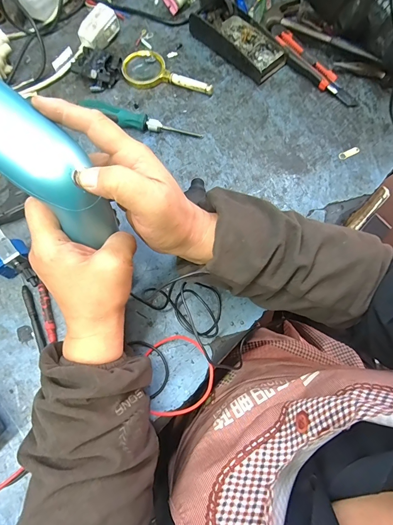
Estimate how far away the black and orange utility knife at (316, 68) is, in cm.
49.1
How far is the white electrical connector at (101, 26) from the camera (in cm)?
49.2
